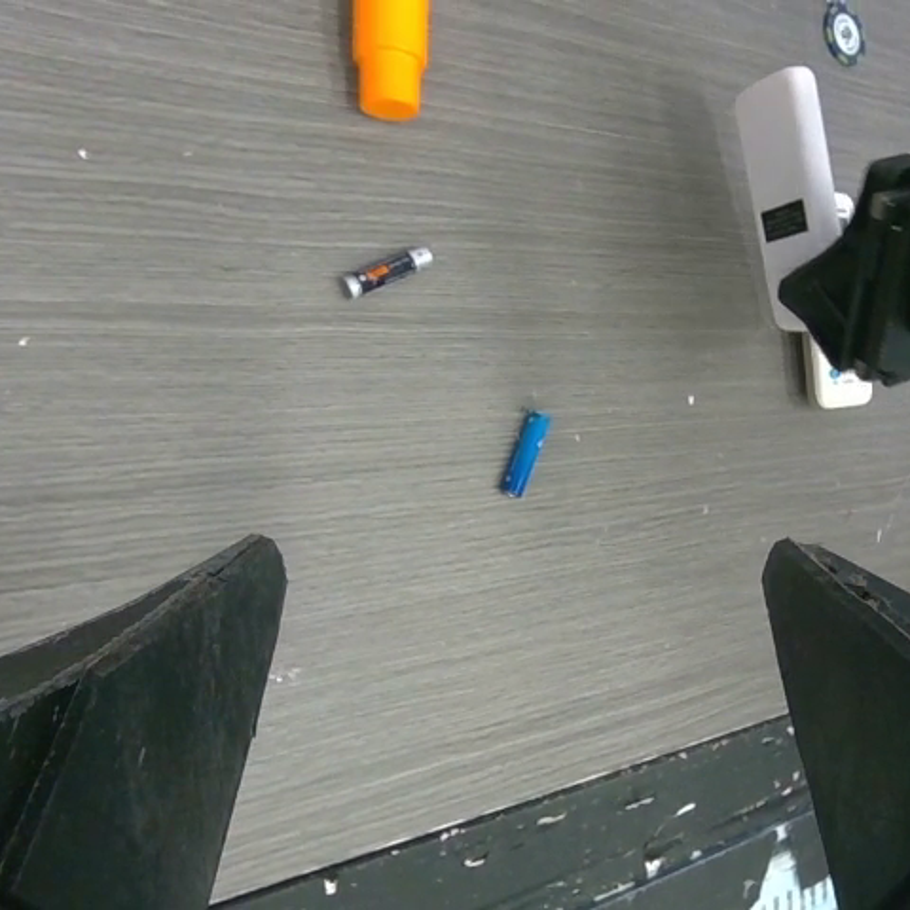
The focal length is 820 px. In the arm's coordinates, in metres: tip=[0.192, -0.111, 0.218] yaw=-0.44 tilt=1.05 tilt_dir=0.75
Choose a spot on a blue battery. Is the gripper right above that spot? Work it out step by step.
Blue battery: pixel (533, 431)
Going straight down, the gripper lands at: (254, 532)
Error right in the image ≈ 0.126 m
Error up in the image ≈ 0.047 m
Image right, in the arm's axes = (cos(yaw), sin(yaw)) = (cos(-0.44), sin(-0.44)) = (0.905, -0.426)
Image up, in the arm's axes = (-sin(yaw), cos(yaw)) = (0.426, 0.905)
Move = error right × image right + error up × image up = 0.126 × (0.905, -0.426) + 0.047 × (0.426, 0.905) = (0.134, -0.011) m
Goal = tip + move = (0.192, -0.111) + (0.134, -0.011) = (0.326, -0.122) m
Length of the move = √(0.134² + (-0.011)²) = 0.134 m
Lined up (within 0.02 m)? 0.134 ≥ 0.02, so no
